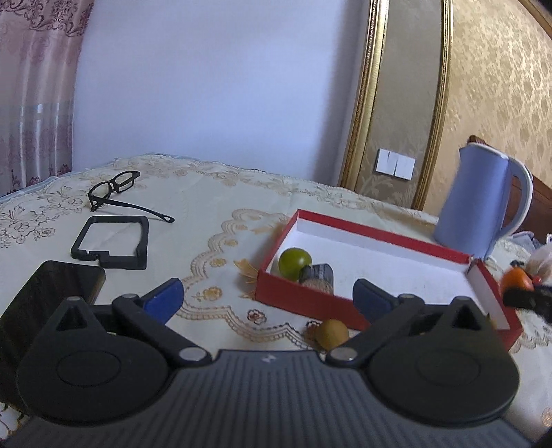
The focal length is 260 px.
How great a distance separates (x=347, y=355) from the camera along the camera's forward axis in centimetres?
5.8

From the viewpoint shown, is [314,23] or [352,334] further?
[314,23]

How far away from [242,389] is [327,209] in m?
0.50

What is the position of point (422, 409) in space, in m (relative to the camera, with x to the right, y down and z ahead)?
(0.031, 0.038, 0.033)

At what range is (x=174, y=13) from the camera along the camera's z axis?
756 millimetres

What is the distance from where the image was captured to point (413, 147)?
2.912ft

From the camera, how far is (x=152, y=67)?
2.763ft

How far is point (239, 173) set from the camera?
2.207ft

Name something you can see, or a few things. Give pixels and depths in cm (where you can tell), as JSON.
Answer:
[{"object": "orange", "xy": [516, 280]}, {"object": "small yellow-brown fruit", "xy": [332, 333], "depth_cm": 18.0}, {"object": "box", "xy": [311, 305], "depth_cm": 21.3}, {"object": "dark phone", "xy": [45, 296]}]

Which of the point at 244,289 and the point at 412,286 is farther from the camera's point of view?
the point at 412,286

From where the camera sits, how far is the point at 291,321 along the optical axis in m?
0.21

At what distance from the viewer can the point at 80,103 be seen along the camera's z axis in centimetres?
86.4

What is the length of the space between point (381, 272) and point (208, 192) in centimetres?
34.2

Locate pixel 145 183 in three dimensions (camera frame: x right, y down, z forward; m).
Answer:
(-0.252, -0.071, 0.482)

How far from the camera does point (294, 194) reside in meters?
0.57

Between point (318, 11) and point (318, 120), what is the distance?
1.580 ft

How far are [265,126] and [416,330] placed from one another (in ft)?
3.16

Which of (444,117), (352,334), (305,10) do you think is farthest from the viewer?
(444,117)
